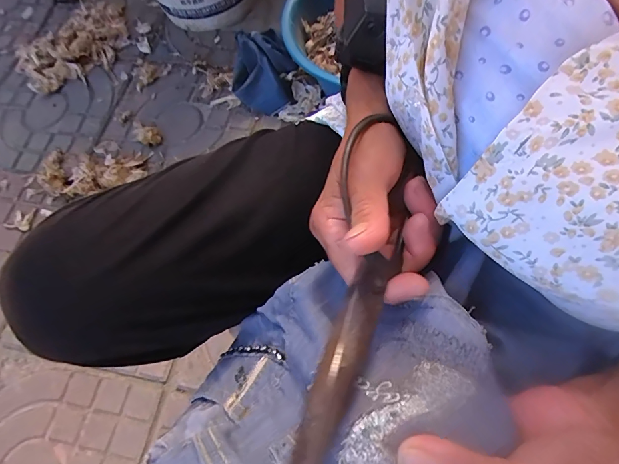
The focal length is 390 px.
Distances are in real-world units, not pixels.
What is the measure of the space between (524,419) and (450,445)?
0.050 m

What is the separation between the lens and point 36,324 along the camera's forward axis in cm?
24.4

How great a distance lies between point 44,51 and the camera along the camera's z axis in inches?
33.73

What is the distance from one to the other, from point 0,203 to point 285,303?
711 mm

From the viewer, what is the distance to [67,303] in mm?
243

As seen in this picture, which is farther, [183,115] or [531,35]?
[183,115]

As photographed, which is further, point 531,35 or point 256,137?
point 256,137

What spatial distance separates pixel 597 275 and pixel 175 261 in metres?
0.241

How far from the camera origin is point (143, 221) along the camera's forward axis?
26.1 cm

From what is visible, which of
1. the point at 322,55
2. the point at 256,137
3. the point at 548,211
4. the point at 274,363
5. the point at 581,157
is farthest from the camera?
the point at 322,55

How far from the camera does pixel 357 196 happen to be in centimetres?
20.3

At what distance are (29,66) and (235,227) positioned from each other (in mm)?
824

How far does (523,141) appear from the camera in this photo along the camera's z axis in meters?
0.176

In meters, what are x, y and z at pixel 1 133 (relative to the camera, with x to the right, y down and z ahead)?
(-0.576, -0.186, 0.801)

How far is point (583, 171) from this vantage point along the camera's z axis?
0.507 ft

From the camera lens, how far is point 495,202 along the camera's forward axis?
187 millimetres

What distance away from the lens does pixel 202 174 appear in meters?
0.290

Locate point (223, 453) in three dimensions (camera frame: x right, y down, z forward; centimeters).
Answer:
(-4.2, 11.0, 19.7)

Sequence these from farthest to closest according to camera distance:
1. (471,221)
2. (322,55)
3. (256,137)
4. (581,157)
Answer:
(322,55) → (256,137) → (471,221) → (581,157)

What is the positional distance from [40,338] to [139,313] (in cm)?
5.2

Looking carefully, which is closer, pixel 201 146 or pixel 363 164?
pixel 363 164

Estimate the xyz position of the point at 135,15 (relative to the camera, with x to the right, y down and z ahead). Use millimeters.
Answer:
(-365, -461, 869)

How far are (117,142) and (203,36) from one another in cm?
28.0
